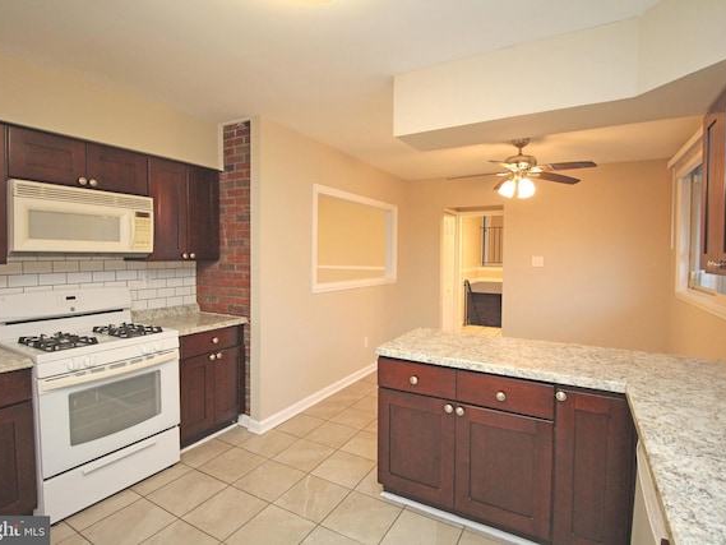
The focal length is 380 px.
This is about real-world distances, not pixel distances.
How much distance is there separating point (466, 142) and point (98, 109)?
2352mm

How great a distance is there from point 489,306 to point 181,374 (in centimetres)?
603

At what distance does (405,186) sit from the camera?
529 centimetres

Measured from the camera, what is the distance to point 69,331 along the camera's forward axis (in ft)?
8.42

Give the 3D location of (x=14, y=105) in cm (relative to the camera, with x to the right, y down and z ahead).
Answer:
(-192, -92, 213)

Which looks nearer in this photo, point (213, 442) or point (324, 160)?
point (213, 442)

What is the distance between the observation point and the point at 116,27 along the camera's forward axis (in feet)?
6.00

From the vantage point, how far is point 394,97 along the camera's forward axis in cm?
225

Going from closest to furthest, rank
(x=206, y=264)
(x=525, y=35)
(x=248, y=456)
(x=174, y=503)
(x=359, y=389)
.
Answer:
1. (x=525, y=35)
2. (x=174, y=503)
3. (x=248, y=456)
4. (x=206, y=264)
5. (x=359, y=389)

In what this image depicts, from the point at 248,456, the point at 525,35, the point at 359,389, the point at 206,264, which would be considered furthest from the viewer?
the point at 359,389

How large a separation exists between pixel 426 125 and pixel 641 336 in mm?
3591

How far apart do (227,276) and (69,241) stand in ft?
3.65

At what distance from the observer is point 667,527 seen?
786 mm

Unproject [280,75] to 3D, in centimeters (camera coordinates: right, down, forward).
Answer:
(-50, -119, 231)

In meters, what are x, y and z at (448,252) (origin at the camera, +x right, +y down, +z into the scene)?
(1.27, -0.30, 5.62)

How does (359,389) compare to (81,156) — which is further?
(359,389)

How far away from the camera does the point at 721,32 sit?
1335 millimetres

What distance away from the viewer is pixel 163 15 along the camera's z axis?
68.2 inches

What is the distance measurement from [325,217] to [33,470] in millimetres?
4135

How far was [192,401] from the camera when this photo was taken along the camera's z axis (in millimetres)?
2768

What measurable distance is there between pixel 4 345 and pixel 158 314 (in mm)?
988

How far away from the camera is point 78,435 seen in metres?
2.11

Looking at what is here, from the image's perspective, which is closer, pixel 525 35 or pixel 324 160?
pixel 525 35
